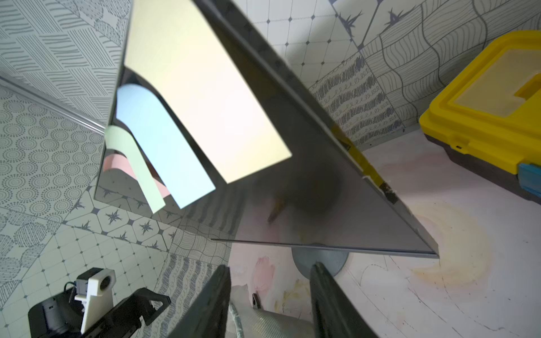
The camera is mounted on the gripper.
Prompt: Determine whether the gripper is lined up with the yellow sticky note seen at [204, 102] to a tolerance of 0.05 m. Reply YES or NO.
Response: NO

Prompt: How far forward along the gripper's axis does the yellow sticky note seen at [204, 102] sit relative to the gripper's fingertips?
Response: Around 2.8 cm to go.

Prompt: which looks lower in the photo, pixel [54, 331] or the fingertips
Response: Pixel [54, 331] is lower in the photo.

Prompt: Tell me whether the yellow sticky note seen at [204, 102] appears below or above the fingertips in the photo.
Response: In the photo, the yellow sticky note seen at [204, 102] is above the fingertips.

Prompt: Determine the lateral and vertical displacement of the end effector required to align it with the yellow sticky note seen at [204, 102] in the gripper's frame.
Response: Go 3.0 cm to the left and 7.3 cm up.

